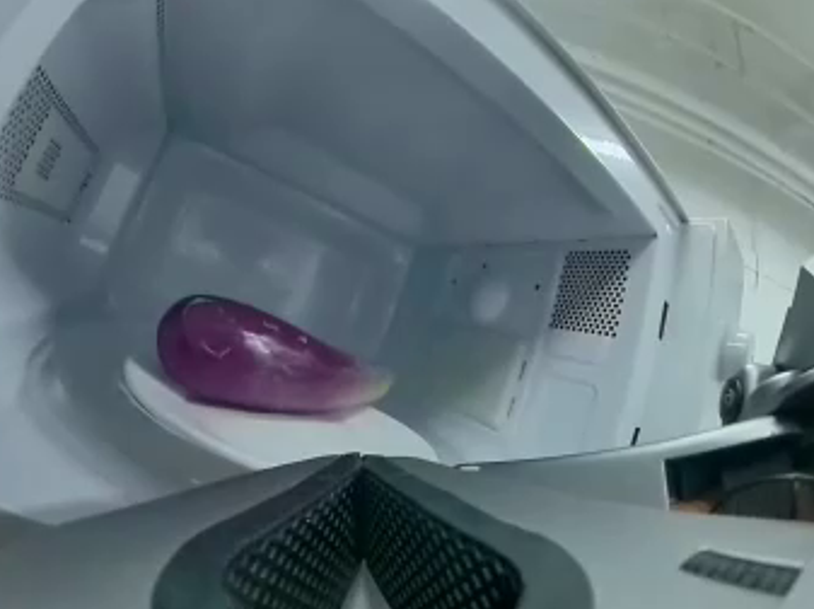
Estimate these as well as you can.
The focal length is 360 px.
The purple eggplant at (x=254, y=358) less wide than 10 cm? (yes/no) Answer: Yes
